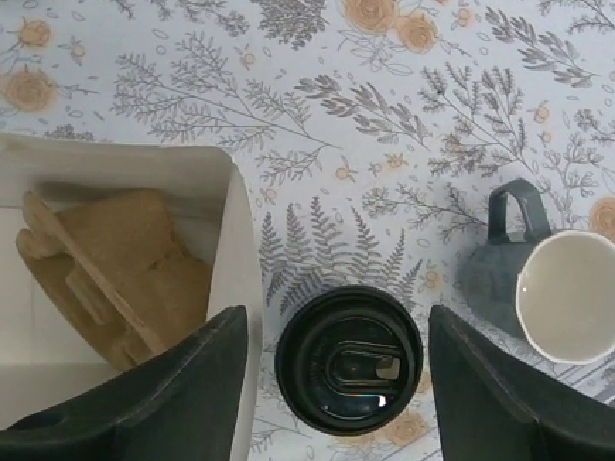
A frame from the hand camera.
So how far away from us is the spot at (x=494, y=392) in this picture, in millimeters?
approx. 85 mm
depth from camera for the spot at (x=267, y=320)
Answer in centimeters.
approx. 41.6 cm
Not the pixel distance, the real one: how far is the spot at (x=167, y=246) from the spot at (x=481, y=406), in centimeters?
approx. 17.7 cm
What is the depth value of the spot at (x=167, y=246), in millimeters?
approx. 241 mm
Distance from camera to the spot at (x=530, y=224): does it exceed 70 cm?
no
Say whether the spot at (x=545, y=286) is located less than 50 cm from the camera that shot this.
yes
